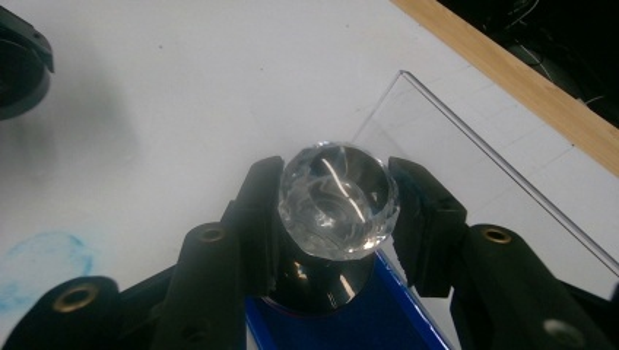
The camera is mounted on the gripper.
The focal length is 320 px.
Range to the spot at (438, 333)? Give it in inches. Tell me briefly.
It's 6.4 in away.
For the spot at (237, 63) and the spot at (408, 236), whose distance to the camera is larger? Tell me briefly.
Probably the spot at (237, 63).
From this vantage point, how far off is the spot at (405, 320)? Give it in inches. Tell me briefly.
6.5 in from the camera.
